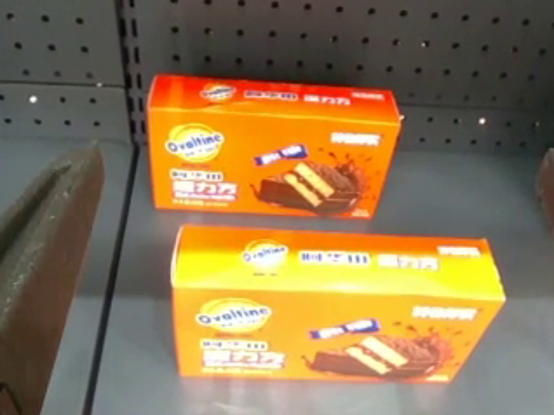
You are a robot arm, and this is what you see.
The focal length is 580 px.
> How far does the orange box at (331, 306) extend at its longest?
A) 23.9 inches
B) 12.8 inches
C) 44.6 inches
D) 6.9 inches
D) 6.9 inches
